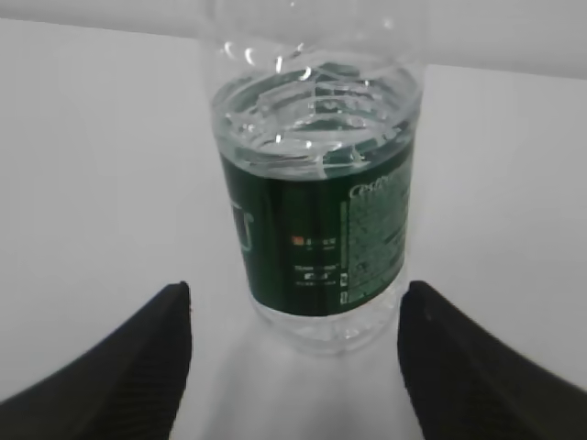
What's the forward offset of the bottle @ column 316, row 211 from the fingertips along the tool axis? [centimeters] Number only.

0.9

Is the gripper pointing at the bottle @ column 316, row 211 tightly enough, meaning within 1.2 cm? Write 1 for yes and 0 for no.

0

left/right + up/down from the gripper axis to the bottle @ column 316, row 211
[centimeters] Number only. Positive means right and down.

(0.7, -2.1)

